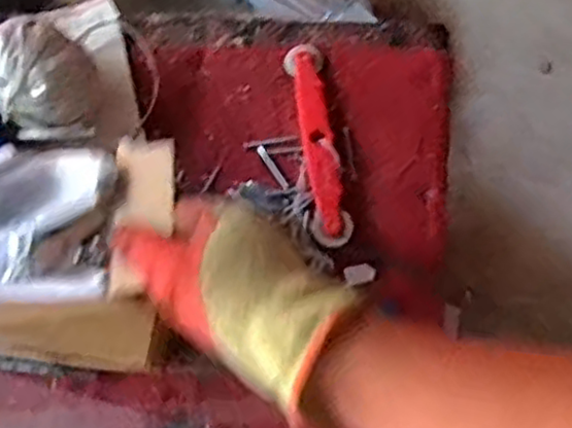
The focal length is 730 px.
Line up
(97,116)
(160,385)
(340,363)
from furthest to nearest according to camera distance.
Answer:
(97,116) > (160,385) > (340,363)

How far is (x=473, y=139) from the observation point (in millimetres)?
1428

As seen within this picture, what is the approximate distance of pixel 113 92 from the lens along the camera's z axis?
697 millimetres

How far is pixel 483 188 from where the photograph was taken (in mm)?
1435

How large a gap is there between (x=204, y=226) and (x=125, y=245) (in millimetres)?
58

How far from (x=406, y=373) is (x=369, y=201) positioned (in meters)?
0.255

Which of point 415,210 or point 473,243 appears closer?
point 415,210

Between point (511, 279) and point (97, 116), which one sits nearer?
point (97, 116)

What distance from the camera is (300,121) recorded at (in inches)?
25.37

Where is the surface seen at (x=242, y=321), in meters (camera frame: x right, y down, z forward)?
(-0.025, 0.062, 0.420)

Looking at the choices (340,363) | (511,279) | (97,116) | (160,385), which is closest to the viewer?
(340,363)

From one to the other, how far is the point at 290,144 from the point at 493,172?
2.852ft

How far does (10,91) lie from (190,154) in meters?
0.159

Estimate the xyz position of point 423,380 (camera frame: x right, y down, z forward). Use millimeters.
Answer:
(76, 93, 403)

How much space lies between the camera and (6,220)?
0.549m

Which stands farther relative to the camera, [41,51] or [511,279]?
[511,279]

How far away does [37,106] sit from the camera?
634 millimetres

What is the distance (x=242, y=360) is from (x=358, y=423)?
7.6 centimetres

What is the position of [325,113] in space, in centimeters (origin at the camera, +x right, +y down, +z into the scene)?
(3.5, -8.9, 64.4)

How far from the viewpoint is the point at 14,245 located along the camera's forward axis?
545 mm

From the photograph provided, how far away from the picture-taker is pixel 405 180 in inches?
25.03

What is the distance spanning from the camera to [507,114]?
4.620 ft

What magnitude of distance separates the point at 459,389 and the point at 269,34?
0.420m
